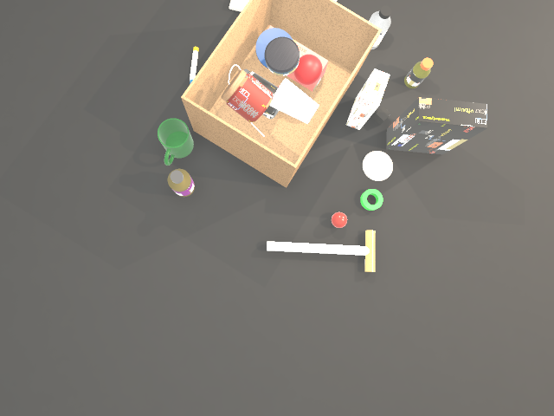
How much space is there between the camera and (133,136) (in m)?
1.10

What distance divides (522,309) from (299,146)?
0.76m

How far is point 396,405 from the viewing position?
1044 mm

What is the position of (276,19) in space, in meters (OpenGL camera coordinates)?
(-0.001, 0.535, -1.146)

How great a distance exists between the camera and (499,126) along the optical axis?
118.4cm

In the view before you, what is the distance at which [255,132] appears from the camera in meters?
1.12

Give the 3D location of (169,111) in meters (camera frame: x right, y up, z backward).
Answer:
(-0.298, 0.267, -1.117)

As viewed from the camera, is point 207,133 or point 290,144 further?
point 290,144

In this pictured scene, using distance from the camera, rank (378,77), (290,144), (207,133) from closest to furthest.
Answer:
(378,77)
(207,133)
(290,144)

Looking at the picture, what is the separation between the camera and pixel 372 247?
1075 mm

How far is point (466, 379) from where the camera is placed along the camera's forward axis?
1067mm

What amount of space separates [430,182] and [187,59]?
772mm

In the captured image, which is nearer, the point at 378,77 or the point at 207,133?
the point at 378,77

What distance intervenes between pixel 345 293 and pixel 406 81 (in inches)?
24.88

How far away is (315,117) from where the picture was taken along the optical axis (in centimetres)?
114.3

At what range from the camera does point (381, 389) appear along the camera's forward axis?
104.7 cm

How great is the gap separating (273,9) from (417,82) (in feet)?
1.49

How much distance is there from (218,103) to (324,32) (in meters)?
0.34

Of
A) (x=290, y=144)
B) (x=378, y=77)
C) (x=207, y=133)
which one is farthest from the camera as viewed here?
(x=290, y=144)

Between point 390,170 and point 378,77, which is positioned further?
point 390,170

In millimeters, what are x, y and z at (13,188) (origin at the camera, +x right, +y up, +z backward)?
(-689, 51, -1055)

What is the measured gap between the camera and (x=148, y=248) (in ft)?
3.47

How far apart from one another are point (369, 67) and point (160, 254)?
0.79 metres
